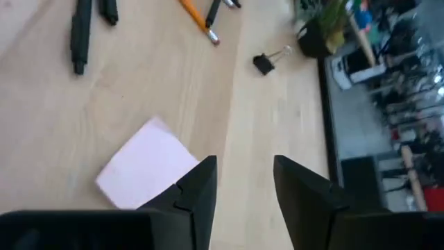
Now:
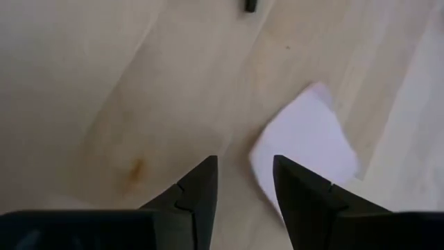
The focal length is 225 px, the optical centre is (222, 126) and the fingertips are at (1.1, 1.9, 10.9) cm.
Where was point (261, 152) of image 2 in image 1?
[111, 177]
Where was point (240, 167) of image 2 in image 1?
[91, 193]
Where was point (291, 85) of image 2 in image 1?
[131, 122]
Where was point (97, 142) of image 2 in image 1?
out of view
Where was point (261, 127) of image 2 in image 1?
[108, 158]
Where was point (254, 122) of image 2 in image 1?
[101, 156]
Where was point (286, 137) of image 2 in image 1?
[133, 161]
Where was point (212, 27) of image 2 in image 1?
[48, 88]
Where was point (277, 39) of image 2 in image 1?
[111, 90]
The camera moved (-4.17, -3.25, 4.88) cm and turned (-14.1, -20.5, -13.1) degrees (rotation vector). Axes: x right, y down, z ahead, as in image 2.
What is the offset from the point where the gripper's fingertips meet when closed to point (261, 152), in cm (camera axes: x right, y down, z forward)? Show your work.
In image 1: (111, 177)
Lens distortion: small
Without the rotation = (111, 177) rotated by (14.1, 20.5, 13.1) degrees = (198, 104)
Parallax in x = 198 - 261 = -63 px
Pixels from centre = 198 - 222 = -24 px
Depth = (focal length * move right - pixels from centre * move ahead) / parallax = (225 * (-4.17) - (-24) * 4.88) / (-63) = (-938.25 - (-117.12)) / (-63) = -821.13 / (-63) = 13.0 cm
Right of the camera = (x - centre x) * depth / focal length = (261 - 222) * 13.0 / 225 = 2.3 cm
Down from the camera = (y - centre y) * depth / focal length = (152 - 126) * 13.0 / 225 = 1.5 cm
From the fingertips = (right, down, depth) - fingertips = (2.3, 1.5, 13.0) - (1.1, 1.9, 10.9) = (1.2, -0.4, 2.1) cm
Between the fingers? no
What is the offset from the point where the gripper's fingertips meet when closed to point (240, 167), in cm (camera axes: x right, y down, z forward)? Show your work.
In image 1: (91, 193)
Lens distortion: small
Without the rotation = (91, 193) rotated by (14.1, 20.5, 13.1) degrees = (181, 113)
Parallax in x = 181 - 240 = -59 px
Pixels from centre = 181 - 222 = -41 px
Depth = (focal length * move right - pixels from centre * move ahead) / parallax = (225 * (-4.17) - (-41) * 4.88) / (-59) = (-938.25 - (-200.08)) / (-59) = -738.17 / (-59) = 12.5 cm
Right of the camera = (x - centre x) * depth / focal length = (240 - 222) * 12.5 / 225 = 1.0 cm
Down from the camera = (y - centre y) * depth / focal length = (167 - 126) * 12.5 / 225 = 2.3 cm
From the fingertips = (right, down, depth) - fingertips = (1.0, 2.3, 12.5) - (1.1, 1.9, 10.9) = (-0.1, 0.4, 1.6) cm
Between the fingers? maybe
